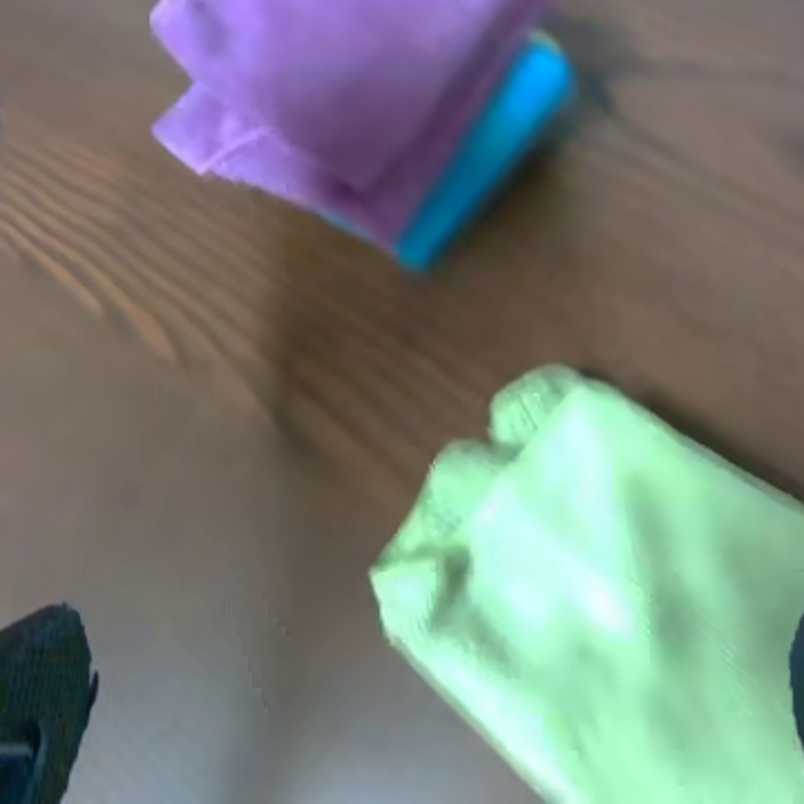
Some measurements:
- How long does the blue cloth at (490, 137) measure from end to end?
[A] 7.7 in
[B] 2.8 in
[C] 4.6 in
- [C] 4.6 in
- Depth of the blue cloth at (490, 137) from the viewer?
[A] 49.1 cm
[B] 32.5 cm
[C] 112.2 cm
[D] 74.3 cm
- [B] 32.5 cm
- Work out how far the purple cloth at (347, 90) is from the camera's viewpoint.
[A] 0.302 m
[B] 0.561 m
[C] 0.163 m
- [A] 0.302 m
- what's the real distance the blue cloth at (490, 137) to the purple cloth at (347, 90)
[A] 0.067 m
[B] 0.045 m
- [A] 0.067 m
